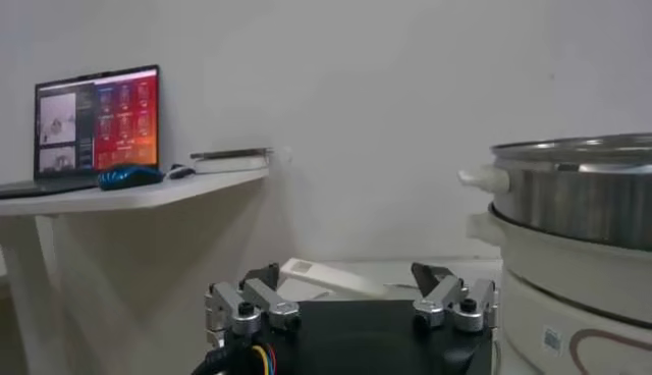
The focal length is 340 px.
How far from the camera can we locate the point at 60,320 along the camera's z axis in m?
1.041

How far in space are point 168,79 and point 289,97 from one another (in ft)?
1.045

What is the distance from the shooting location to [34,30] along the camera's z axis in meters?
0.899

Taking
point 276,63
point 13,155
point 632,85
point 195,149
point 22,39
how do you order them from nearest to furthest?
point 632,85 < point 276,63 < point 195,149 < point 22,39 < point 13,155

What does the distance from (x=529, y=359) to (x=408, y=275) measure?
0.933ft

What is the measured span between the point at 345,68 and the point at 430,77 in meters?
0.168

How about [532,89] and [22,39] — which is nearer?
[532,89]

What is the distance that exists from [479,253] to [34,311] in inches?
41.40

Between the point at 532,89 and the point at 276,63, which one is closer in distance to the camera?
the point at 532,89

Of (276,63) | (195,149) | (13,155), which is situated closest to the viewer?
(276,63)

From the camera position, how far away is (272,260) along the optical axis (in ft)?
2.602

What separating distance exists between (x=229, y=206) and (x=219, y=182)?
250 millimetres

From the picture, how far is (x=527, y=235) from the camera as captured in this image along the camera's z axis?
12.19 inches

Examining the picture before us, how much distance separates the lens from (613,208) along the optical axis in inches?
9.62

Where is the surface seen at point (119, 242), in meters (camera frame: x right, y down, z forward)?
(-0.578, 0.146, 0.923)

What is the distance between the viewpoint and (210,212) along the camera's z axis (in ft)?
2.698

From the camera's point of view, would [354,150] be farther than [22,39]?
No

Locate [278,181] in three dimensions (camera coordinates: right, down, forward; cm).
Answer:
(-11.1, -1.7, 75.8)

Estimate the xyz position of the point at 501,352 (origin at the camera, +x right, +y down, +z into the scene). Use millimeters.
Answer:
(191, 179, 365)

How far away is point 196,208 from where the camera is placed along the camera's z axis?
83.3 cm

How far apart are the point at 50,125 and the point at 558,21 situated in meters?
1.179

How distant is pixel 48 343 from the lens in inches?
33.87

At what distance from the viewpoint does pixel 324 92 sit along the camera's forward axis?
700 millimetres
